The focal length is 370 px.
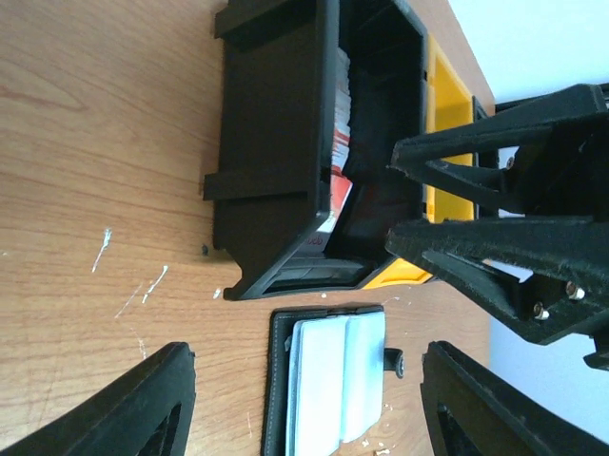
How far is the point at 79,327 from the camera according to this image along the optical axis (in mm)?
150

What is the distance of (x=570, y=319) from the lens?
13.4cm

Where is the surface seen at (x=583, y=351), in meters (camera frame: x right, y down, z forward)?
(0.520, 0.227, 0.678)

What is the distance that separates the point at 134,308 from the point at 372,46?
22.3 cm

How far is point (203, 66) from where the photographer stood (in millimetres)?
200

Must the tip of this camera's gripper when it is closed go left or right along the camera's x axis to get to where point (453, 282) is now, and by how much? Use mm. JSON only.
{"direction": "right", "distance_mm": 61}

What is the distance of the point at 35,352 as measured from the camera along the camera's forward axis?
138 mm

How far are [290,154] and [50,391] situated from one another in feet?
0.440

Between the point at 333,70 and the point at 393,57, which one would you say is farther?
the point at 393,57

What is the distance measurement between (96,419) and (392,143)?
232mm

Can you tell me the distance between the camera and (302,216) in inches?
6.02

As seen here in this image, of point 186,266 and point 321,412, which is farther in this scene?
point 321,412

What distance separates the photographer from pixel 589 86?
0.464 ft

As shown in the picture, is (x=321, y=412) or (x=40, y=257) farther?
(x=321, y=412)

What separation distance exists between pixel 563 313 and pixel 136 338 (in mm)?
176

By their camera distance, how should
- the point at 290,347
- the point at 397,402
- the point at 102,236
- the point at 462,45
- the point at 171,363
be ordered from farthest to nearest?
the point at 462,45 > the point at 397,402 > the point at 290,347 > the point at 102,236 > the point at 171,363

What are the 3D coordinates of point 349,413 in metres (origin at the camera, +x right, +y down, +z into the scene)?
(0.038, 0.146, 0.291)

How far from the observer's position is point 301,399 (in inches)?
9.48

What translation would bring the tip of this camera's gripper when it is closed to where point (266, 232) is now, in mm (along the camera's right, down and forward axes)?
(-17, -33, 74)

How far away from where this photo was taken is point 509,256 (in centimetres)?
12.3

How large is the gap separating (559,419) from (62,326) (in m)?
0.161

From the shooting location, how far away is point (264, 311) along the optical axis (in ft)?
0.769

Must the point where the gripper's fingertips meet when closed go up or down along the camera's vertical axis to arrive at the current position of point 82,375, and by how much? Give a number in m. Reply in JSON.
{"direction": "down", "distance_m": 0.025}

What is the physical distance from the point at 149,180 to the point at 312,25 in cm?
10.3

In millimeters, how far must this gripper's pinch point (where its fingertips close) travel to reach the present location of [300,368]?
156

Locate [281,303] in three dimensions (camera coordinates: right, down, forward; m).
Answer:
(-0.013, 0.049, 0.247)

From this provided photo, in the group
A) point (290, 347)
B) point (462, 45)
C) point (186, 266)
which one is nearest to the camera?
point (186, 266)
